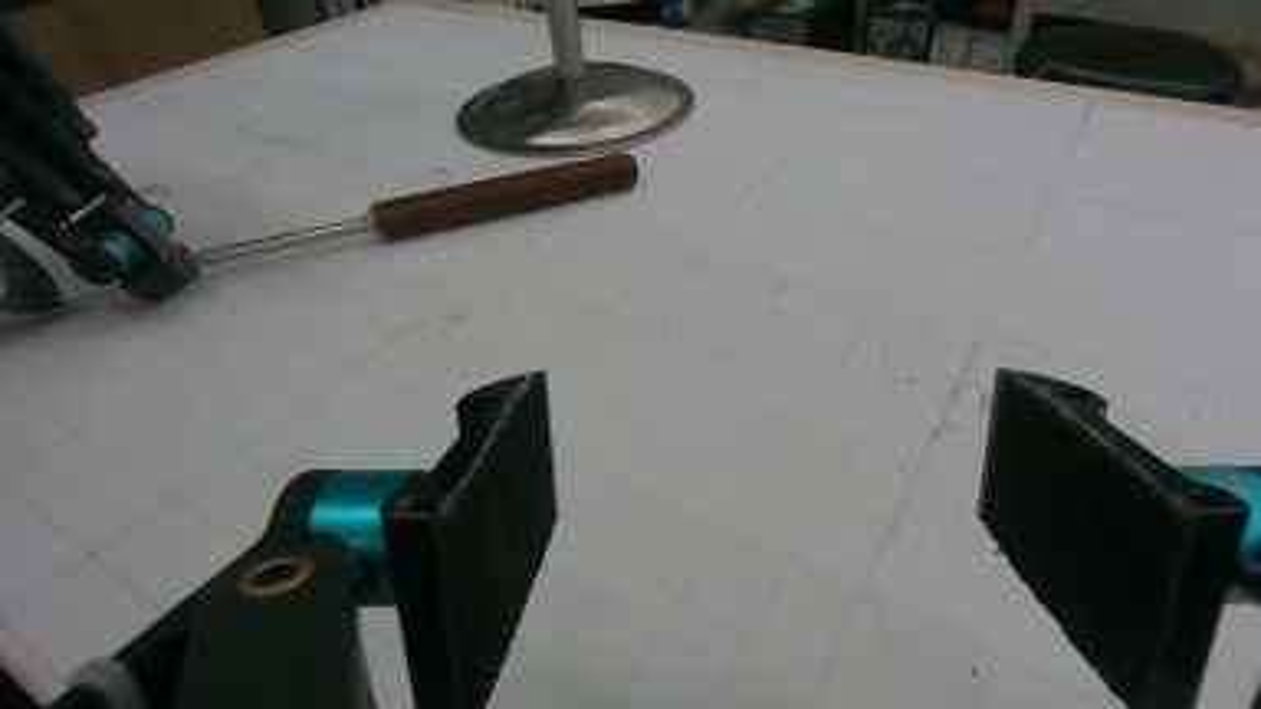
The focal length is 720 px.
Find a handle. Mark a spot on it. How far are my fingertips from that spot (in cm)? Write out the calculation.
Where the fingertips would meet: pixel (752, 434), depth ~ 11.2 cm
Handle: pixel (494, 198), depth ~ 33.7 cm
Ahead = object depth - fingertip depth = 33.7 - 11.2 = 22.5 cm
Right of the fingertips ~ -10.4 cm
Down from the fingertips ~ -9.8 cm
Total distance = sqrt(ahead**2 + right**2 + down**2) = sqrt(22.5**2 + (-10.4)**2 + (-9.8)**2) = 26.7 cm
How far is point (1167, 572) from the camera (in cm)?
6.9
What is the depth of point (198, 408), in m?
0.249
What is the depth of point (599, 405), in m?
0.242
